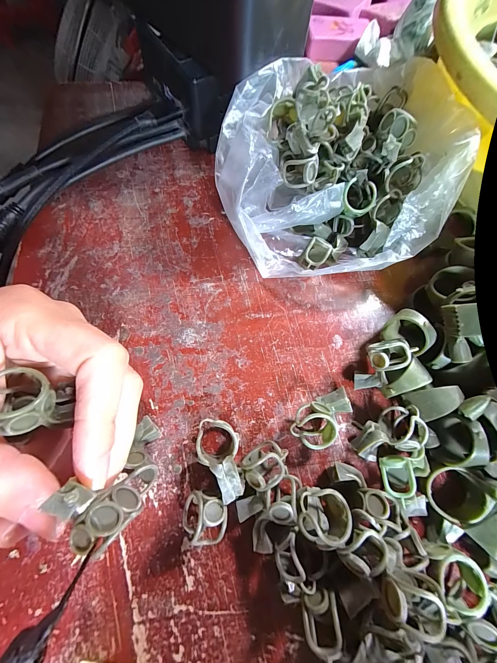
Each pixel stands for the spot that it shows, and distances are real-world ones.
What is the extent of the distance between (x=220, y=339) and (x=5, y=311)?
0.310ft

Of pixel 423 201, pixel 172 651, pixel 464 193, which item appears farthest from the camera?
pixel 464 193

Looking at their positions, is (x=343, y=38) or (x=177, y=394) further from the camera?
(x=343, y=38)

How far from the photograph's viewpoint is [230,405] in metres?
0.146

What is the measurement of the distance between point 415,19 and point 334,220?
22.8cm

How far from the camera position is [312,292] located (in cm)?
17.0

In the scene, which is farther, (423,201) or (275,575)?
(423,201)

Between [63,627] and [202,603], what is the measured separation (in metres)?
0.058

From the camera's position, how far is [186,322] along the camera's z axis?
160 millimetres

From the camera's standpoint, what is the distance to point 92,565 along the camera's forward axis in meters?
0.119

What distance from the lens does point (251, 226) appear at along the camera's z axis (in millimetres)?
152

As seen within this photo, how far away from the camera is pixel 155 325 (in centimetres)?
15.8

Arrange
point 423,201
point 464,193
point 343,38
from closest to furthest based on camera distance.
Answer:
point 423,201
point 464,193
point 343,38

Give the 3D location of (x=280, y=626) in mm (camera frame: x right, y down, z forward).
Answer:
(14, 129, 117)

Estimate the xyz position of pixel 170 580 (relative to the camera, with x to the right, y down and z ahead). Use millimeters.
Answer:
(-35, 112, 119)

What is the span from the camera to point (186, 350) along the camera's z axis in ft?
0.506

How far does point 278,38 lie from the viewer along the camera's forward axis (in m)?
0.137

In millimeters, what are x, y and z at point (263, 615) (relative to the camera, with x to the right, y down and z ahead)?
(7, 125, 118)

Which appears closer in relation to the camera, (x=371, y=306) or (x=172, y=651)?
(x=172, y=651)

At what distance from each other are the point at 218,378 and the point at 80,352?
0.074 metres

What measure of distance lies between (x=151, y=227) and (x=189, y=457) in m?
0.146

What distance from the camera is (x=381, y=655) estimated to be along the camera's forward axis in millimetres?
103
